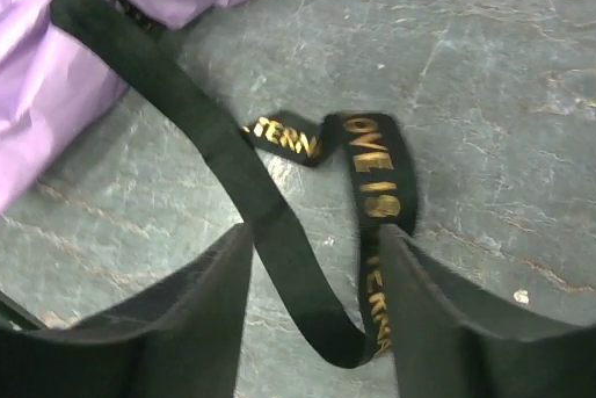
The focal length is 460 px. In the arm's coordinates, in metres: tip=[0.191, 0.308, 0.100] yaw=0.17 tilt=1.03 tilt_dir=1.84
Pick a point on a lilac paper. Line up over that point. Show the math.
Lilac paper: pixel (30, 87)
Going straight down, the gripper lands at: (344, 238)
Offset right in the image ≈ -0.144 m
Offset up in the image ≈ 0.072 m
Image right, in the arm's axes = (cos(yaw), sin(yaw)) = (cos(0.17), sin(0.17)) = (0.986, 0.169)
Image up, in the arm's axes = (-sin(yaw), cos(yaw)) = (-0.169, 0.986)
Move = offset right * image right + offset up * image up = -0.144 * (0.986, 0.169) + 0.072 * (-0.169, 0.986) = (-0.154, 0.047) m
Target = tip + move = (0.191, 0.308) + (-0.154, 0.047) = (0.037, 0.355) m
Distance to move = sqrt((-0.154)^2 + 0.047^2) = 0.161 m
Lined up before moving (within 0.02 m)? 0.161 >= 0.02, so no
